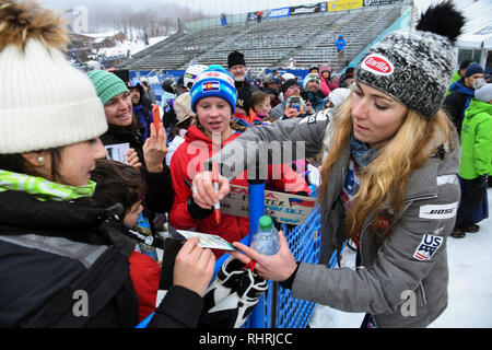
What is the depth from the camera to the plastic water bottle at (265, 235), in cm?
113.6
